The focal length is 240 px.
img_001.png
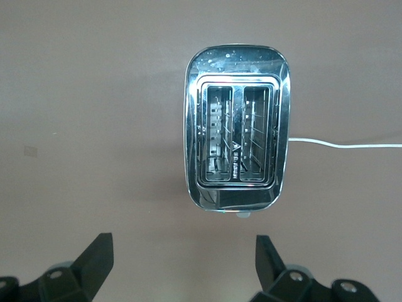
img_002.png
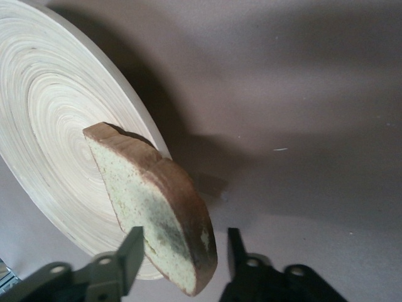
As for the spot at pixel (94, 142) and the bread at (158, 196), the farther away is the spot at pixel (94, 142).
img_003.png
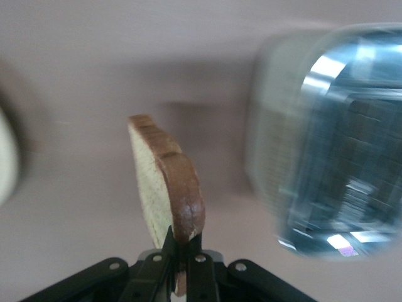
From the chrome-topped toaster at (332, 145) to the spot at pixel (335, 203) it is 2.8 inches.
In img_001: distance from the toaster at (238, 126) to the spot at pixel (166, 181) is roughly 10.5 inches
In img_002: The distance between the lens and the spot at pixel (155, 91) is 7.7 inches.
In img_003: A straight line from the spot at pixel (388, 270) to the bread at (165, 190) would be 27.4 inches long.
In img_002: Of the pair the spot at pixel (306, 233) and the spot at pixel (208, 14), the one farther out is the spot at pixel (306, 233).
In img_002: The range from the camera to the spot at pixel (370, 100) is 4.9 inches.
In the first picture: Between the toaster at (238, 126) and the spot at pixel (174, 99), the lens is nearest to the toaster at (238, 126).
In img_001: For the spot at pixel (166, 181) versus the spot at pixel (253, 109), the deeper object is the spot at pixel (166, 181).
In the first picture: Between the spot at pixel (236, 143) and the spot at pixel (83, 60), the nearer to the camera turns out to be the spot at pixel (236, 143).
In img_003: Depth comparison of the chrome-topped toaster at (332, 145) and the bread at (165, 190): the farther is the chrome-topped toaster.
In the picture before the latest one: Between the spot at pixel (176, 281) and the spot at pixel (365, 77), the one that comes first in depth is the spot at pixel (365, 77).
